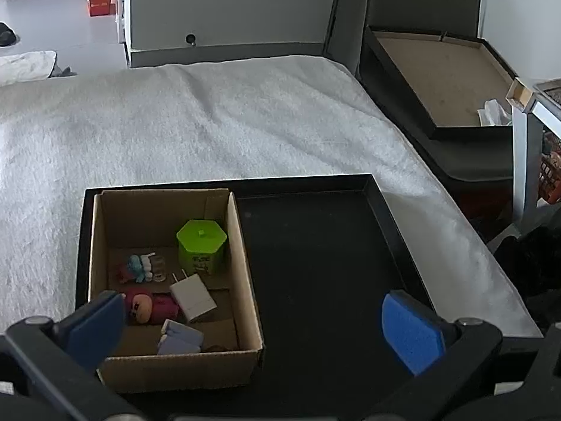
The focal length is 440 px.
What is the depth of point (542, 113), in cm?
50.0
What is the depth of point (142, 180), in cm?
62.4
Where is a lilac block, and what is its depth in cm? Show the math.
Pixel: (180, 339)
Edge pixels: (160, 336), (203, 347)
Apparent span = sqrt((203 - 160)**2 + (347 - 336)**2) = 44 px
Real span ~ 4.1 cm
Depth = focal length * real span / apparent span = 440 * 4.1 / 44 = 41.0 cm
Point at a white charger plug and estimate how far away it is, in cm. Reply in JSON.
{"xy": [192, 299], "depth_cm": 45.0}
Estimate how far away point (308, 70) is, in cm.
89.0
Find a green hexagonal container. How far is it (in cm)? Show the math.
Pixel: (202, 245)
Edge pixels: (199, 274), (202, 220)
Apparent span = sqrt((202 - 199)**2 + (274 - 220)**2) = 54 px
Real span ~ 6.0 cm
Depth = focal length * real span / apparent span = 440 * 6.0 / 54 = 48.9 cm
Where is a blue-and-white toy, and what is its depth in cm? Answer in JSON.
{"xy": [140, 268], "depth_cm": 46.3}
